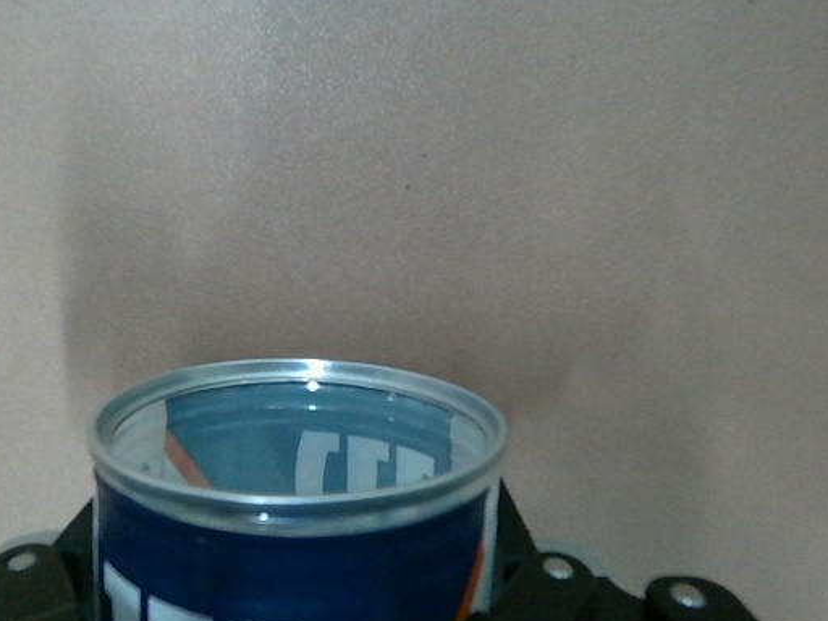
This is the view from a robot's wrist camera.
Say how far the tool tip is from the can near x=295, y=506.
Around 8.5 cm.
